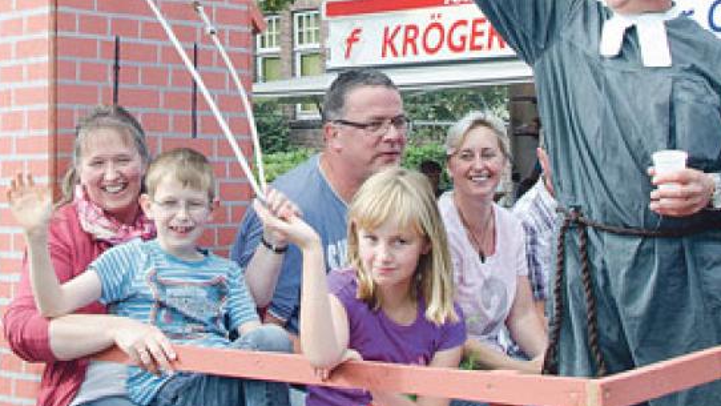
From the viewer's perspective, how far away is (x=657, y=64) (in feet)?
11.8

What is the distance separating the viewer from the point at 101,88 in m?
5.07

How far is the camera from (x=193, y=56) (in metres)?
5.43

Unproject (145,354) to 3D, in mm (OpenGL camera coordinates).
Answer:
(-565, -399, -3592)

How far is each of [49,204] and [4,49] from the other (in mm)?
1650

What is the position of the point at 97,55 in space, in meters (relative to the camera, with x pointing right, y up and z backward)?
(-0.97, 0.55, -5.06)

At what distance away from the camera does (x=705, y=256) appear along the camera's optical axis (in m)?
3.57

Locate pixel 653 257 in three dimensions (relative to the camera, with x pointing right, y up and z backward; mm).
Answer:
(744, -139, -3541)

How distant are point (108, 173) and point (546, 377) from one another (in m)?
2.03

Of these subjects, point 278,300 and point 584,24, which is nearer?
point 584,24

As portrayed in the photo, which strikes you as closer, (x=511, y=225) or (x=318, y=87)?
(x=511, y=225)

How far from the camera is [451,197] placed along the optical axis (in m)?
5.16

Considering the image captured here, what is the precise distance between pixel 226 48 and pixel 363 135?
4.19ft

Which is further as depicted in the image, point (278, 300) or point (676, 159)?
point (278, 300)

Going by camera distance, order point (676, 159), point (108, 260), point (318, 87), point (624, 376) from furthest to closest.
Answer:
1. point (318, 87)
2. point (108, 260)
3. point (676, 159)
4. point (624, 376)

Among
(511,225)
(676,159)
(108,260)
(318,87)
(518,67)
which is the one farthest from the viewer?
(318,87)

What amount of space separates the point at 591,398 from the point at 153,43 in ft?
10.1

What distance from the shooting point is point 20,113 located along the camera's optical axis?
16.4ft

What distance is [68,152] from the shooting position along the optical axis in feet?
16.2

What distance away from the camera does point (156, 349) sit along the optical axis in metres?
3.56

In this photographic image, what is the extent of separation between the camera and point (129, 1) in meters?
5.19

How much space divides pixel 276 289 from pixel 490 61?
9.46 m

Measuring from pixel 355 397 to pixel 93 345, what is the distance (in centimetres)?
75
